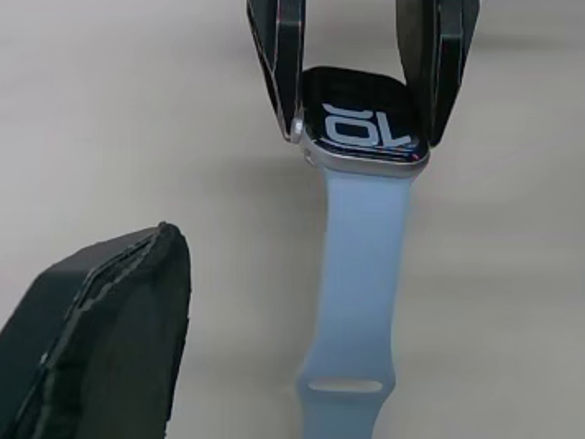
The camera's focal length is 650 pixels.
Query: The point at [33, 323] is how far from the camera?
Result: 67 mm
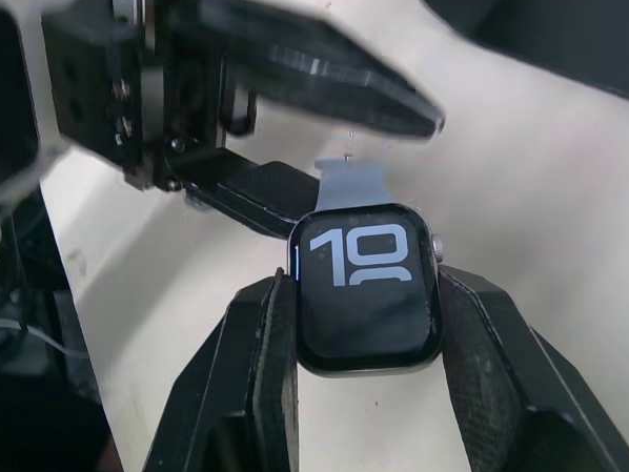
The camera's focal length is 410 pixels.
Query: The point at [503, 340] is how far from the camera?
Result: 64 mm
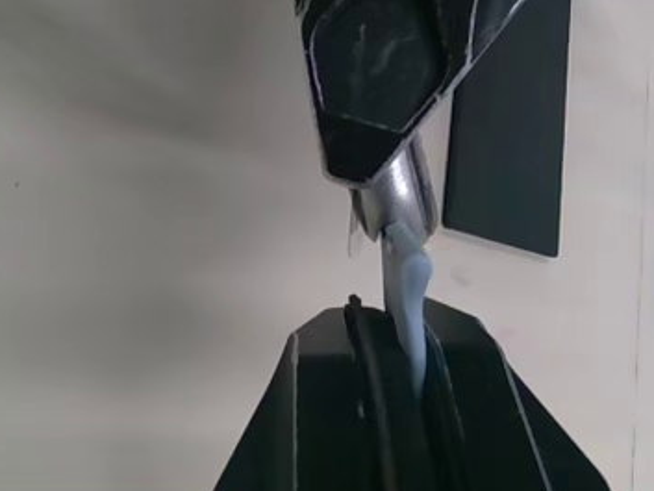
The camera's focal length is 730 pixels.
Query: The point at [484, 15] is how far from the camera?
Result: 68 mm
